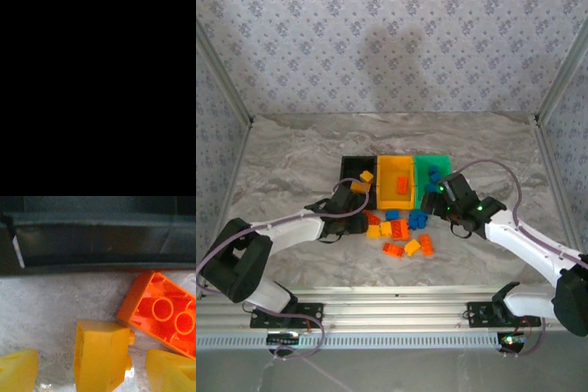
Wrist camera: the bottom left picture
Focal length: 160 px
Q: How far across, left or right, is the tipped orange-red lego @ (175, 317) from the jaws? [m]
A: It's 0.047 m right.
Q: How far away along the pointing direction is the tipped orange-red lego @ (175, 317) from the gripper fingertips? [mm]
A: I'd say 10 mm.
